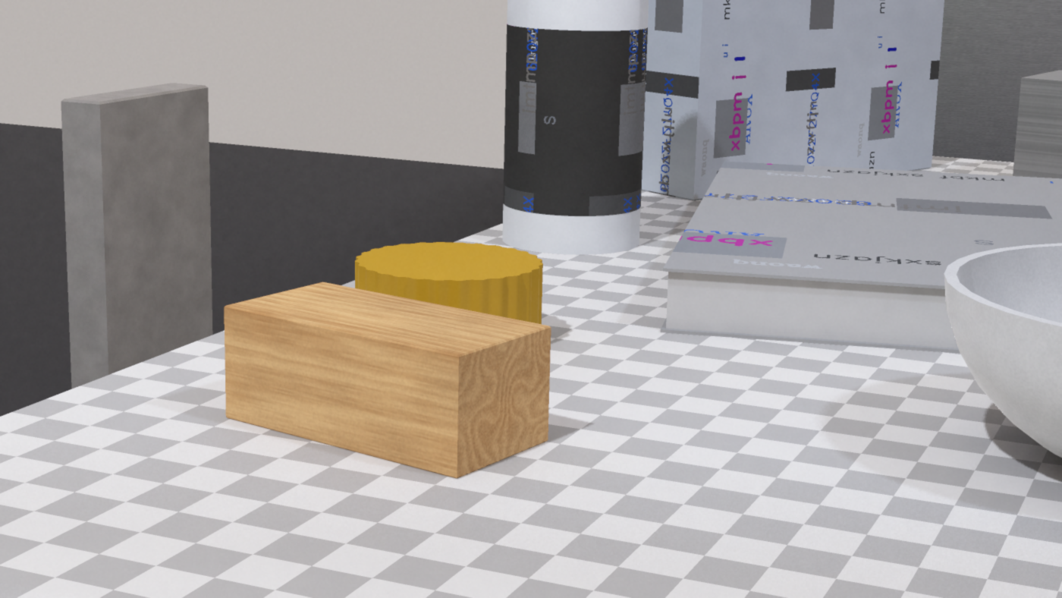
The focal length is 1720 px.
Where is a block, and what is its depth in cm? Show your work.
Pixel: (388, 376)
Endpoints: (224, 348), (548, 411)
Apparent span = sqrt((548 - 224)^2 + (411 - 348)^2) = 330 px
Actual span: about 8.5 cm
Distance = focal length * actual span / apparent span = 1720 * 8.5 / 330 = 44.3 cm
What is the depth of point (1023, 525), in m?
0.38
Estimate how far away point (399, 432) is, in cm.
41.0
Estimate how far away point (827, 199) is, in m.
0.68
